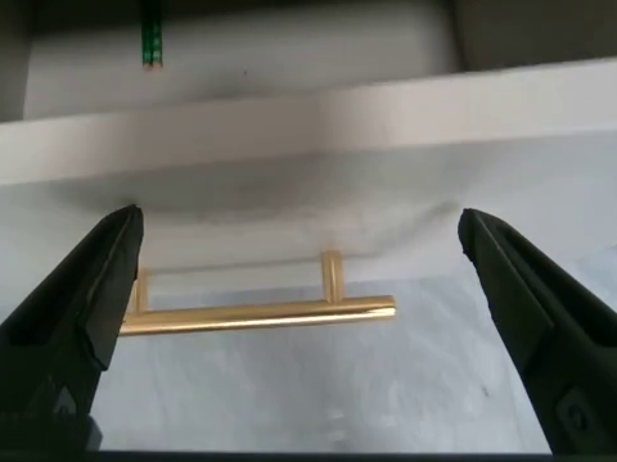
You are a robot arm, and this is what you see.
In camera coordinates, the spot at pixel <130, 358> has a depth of 66.4 centimeters.
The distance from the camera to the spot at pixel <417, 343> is 66.3 centimeters.
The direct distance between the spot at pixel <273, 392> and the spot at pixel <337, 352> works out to 11.7 centimeters.
